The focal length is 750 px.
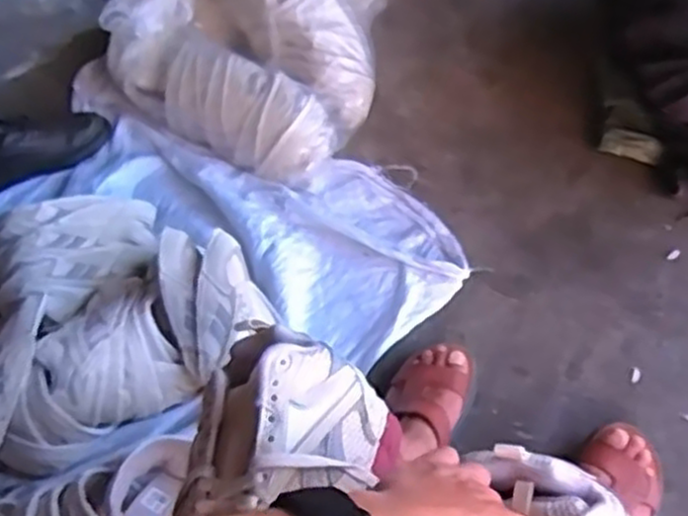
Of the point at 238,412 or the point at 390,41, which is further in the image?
the point at 390,41

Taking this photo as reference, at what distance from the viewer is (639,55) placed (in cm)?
104.2

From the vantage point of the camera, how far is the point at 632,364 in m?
1.001

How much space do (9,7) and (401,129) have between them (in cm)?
70.3

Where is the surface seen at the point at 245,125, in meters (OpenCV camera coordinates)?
(-0.144, -0.194, 1.116)

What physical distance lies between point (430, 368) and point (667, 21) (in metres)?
0.551

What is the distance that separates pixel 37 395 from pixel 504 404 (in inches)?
22.34

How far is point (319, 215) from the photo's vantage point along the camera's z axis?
110.6 cm

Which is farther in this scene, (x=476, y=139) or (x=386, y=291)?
(x=476, y=139)

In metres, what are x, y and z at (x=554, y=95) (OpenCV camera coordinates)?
(0.353, -0.272, 1.267)

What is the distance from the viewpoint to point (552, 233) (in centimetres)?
109.6

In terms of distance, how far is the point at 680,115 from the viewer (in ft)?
3.299

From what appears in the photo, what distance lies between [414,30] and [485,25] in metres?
0.133

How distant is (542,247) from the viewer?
1.088 m

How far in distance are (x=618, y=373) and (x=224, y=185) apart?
622 mm

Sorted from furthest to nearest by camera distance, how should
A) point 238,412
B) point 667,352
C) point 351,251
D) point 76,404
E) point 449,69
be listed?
point 449,69 > point 351,251 > point 667,352 > point 76,404 > point 238,412

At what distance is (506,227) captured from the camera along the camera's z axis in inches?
43.14

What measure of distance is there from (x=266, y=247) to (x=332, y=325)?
0.473 ft

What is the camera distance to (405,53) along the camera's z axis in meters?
1.319

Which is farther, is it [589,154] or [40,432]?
[589,154]

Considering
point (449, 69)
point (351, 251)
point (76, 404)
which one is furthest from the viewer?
point (449, 69)

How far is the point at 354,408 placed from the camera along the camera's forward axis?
46.9cm

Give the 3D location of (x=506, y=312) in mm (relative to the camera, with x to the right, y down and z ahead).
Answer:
(227, 77, 1046)
